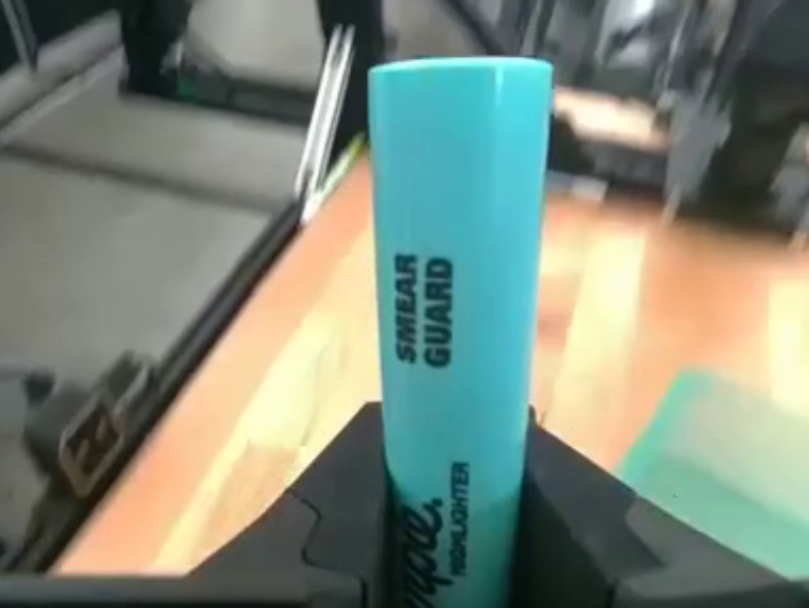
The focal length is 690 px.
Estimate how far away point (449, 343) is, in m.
0.070
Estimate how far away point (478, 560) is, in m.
0.077
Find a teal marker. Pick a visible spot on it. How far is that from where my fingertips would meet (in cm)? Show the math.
Where the fingertips would meet: pixel (432, 449), depth ≈ 10.9 cm
Teal marker: pixel (457, 317), depth ≈ 6.9 cm
Forward = object depth - fingertip depth = 6.9 - 10.9 = -4.0 cm
Right of the fingertips ≈ -0.1 cm
Down from the fingertips ≈ -2.0 cm
Total distance = √(forward² + right² + down²) = √((-4.0)² + (-0.1)² + (-2.0)²) = 4.5 cm
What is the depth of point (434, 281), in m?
0.068
